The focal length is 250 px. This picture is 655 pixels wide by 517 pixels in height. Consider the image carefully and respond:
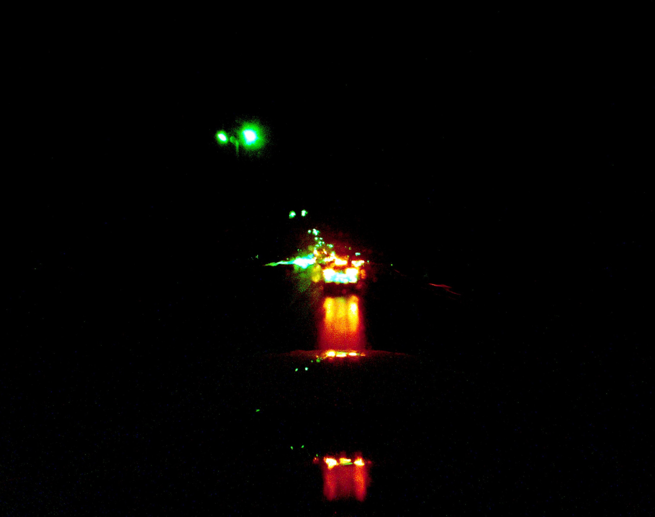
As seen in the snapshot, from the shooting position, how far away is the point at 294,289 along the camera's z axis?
12.4 metres

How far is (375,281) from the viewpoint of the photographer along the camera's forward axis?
639 inches

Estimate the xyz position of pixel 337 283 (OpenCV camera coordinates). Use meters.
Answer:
(0.24, 1.25, 11.58)

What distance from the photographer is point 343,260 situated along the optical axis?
39.1 feet

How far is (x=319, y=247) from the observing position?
254 ft

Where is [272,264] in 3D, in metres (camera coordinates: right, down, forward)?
(-6.39, 0.78, 26.21)

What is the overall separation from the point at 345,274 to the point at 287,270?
20.0 meters

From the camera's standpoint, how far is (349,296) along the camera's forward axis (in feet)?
37.7

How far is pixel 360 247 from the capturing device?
73.9 metres

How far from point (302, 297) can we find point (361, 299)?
2.34m

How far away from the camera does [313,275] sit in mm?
77079

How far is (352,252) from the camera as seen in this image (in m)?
74.1

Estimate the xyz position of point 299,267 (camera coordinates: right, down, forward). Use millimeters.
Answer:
(-5345, 1705, 40616)

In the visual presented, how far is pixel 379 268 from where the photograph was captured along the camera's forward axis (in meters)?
30.9
